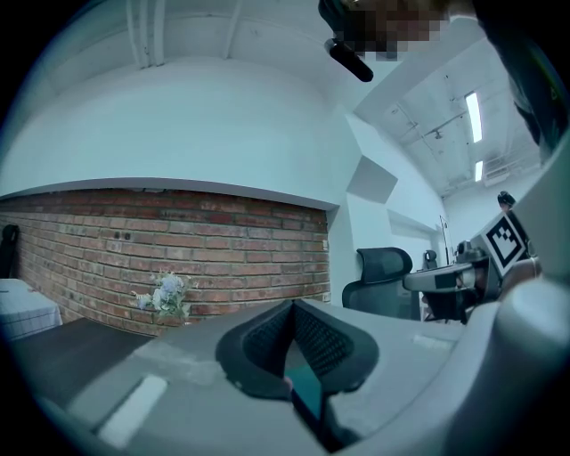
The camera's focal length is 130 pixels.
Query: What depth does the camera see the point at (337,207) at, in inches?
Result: 29 in.
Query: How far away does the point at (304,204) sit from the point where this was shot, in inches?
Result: 27 in.
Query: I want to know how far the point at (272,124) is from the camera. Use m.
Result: 0.65 m.
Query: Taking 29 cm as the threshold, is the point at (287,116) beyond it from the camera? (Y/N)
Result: Y.
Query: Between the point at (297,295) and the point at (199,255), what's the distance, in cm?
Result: 50 cm.
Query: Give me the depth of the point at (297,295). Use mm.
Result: 640 mm.
